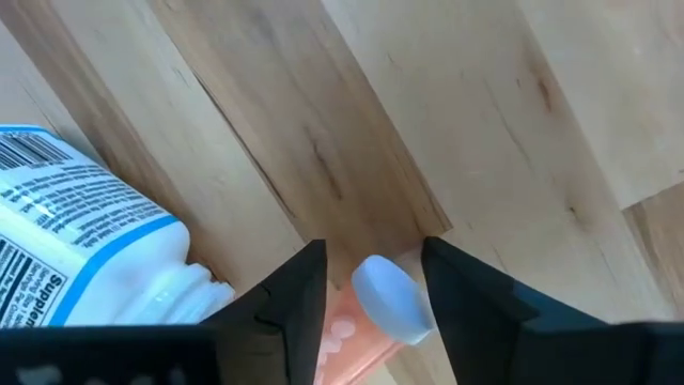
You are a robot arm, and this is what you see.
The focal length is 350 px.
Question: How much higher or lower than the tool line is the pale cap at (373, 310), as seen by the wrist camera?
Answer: In the wrist camera image, the vertical offset of the pale cap at (373, 310) from the gripper's pointing line is 13 mm down.

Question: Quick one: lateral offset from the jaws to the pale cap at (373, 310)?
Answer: The left-right offset of the pale cap at (373, 310) with respect to the end effector is 3 mm left.

